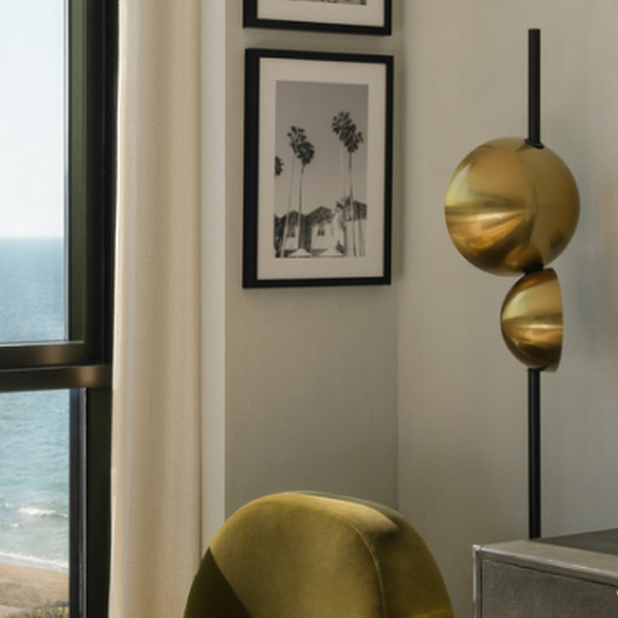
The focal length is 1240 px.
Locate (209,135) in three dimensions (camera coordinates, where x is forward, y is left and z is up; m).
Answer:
(2.93, 0.23, 0.41)

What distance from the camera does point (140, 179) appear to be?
2.90 metres

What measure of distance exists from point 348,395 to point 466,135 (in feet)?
2.25

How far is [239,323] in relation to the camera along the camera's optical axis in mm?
2892

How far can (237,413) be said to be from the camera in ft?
9.48

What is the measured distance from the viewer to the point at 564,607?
1965mm

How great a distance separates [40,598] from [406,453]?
956 mm

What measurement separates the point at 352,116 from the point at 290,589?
3.91 ft

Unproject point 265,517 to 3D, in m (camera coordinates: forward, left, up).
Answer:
(2.44, 0.08, -0.41)

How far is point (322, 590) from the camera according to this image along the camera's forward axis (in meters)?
2.27

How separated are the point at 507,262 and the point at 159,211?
36.4 inches

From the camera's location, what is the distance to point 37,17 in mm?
2947

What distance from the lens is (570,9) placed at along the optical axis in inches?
103

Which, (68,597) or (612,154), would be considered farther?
(68,597)

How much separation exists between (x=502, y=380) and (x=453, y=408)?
0.19 metres

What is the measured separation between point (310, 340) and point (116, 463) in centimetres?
54

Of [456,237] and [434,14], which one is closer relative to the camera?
[456,237]

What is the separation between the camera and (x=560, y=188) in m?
2.35

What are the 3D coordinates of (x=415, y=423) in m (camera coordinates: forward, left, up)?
(3.08, -0.26, -0.28)

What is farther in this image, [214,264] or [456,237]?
[214,264]

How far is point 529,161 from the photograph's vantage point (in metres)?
2.34
